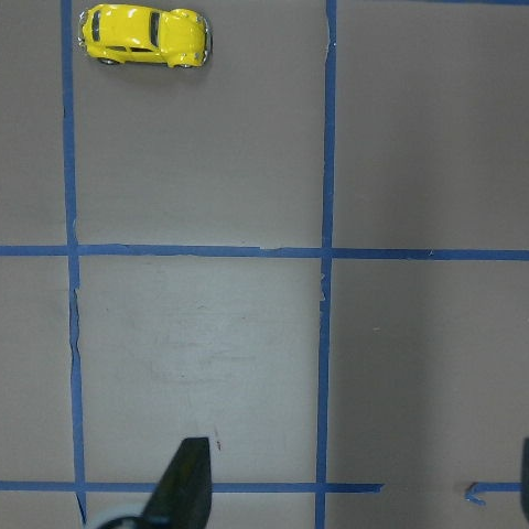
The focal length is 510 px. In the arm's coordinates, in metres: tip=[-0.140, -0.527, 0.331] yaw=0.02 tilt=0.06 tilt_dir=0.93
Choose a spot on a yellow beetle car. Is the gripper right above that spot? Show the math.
Yellow beetle car: pixel (117, 33)
Going straight down, the gripper lands at: (325, 303)
Error right in the picture: about -0.171 m
Error up in the picture: about 0.241 m
Picture right, in the arm's axes = (cos(yaw), sin(yaw)) = (cos(0.02), sin(0.02)) = (1.000, 0.020)
Picture up, in the arm's axes = (-sin(yaw), cos(yaw)) = (-0.020, 1.000)
Move = error right * picture right + error up * picture up = -0.171 * (1.000, 0.020) + 0.241 * (-0.020, 1.000) = (-0.176, 0.238) m
Target = tip + move = (-0.140, -0.527) + (-0.176, 0.238) = (-0.316, -0.289) m
Length of the move = sqrt((-0.176)^2 + 0.238^2) = 0.296 m
Lined up (within 0.02 m)? 0.296 >= 0.02, so no
